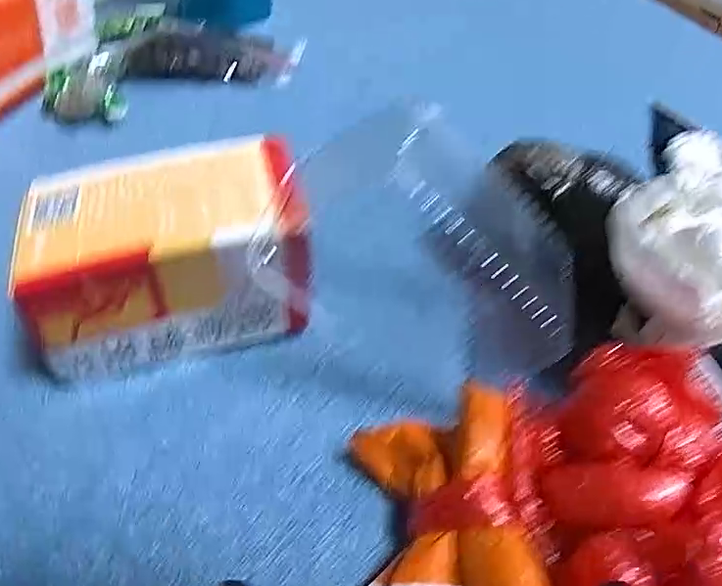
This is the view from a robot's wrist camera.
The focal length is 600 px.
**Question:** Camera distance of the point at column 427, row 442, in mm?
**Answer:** 153 mm.

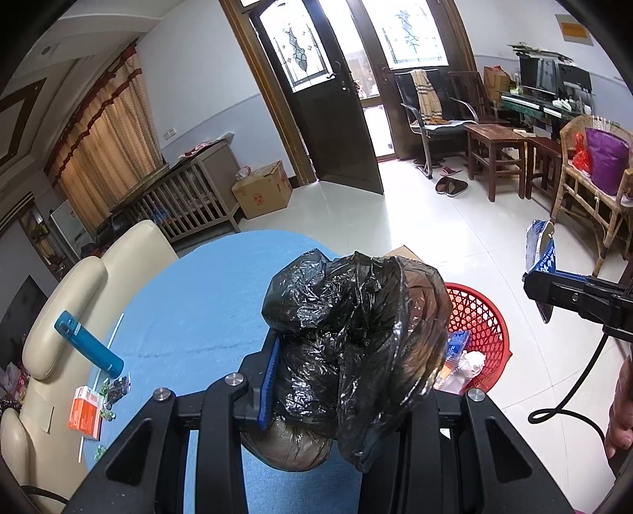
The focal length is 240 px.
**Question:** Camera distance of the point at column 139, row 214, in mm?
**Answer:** 2023 mm.

